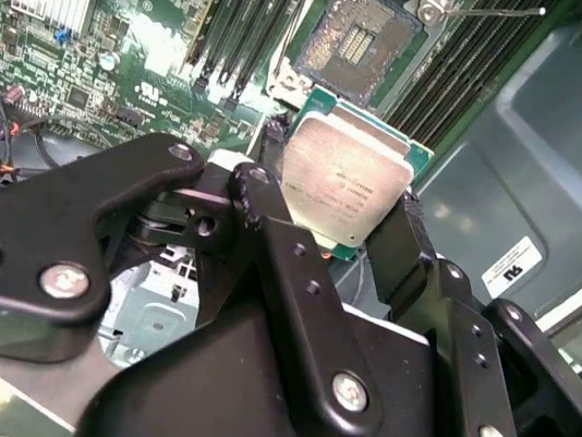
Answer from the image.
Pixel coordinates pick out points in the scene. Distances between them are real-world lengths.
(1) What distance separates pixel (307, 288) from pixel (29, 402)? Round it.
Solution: about 4 cm
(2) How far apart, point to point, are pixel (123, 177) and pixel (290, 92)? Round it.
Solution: about 18 cm
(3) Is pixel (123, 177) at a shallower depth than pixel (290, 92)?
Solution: yes
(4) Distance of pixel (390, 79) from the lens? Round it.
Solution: about 25 cm
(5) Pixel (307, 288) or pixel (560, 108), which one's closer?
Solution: pixel (307, 288)
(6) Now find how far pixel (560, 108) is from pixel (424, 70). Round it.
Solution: about 8 cm
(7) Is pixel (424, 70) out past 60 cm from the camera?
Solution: no
